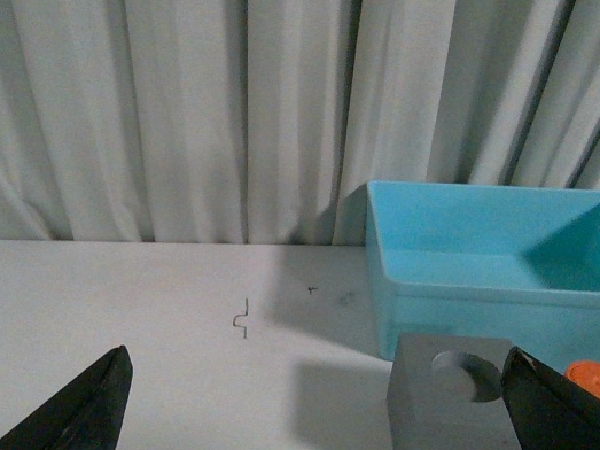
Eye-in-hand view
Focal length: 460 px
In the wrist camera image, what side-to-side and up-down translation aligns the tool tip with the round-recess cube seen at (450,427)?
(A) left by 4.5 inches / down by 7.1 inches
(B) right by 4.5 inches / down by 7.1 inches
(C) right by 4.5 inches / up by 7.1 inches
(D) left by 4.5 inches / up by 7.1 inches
B
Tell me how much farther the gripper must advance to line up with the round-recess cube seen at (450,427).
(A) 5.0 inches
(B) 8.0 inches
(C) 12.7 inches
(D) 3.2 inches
A
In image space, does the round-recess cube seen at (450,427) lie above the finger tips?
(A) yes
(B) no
B
